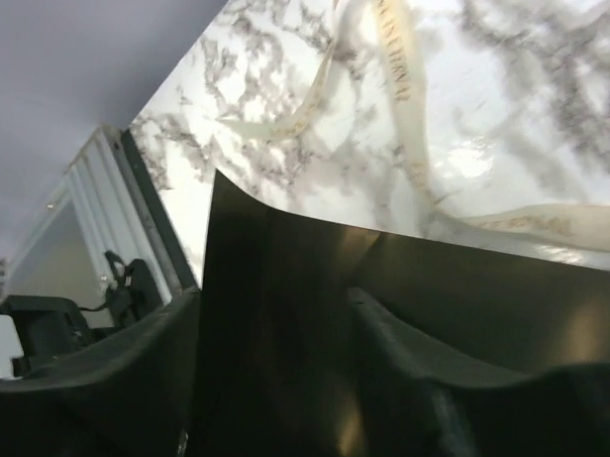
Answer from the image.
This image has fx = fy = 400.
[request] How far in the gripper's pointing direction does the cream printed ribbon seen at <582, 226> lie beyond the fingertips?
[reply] Looks like 6.8 centimetres.
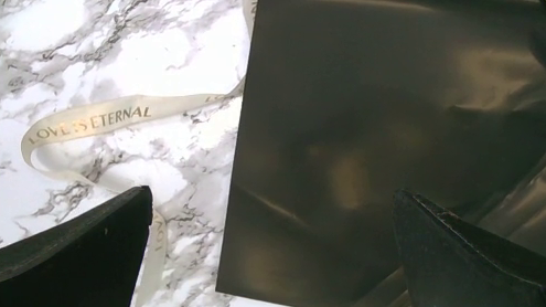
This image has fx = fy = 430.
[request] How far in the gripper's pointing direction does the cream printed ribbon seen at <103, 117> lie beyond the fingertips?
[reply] Looks like 16.1 centimetres.
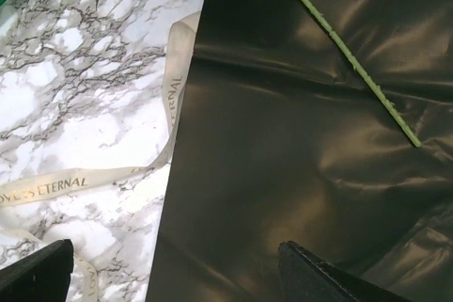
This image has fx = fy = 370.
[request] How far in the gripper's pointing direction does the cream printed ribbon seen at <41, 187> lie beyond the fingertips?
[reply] Looks like 16.8 centimetres.
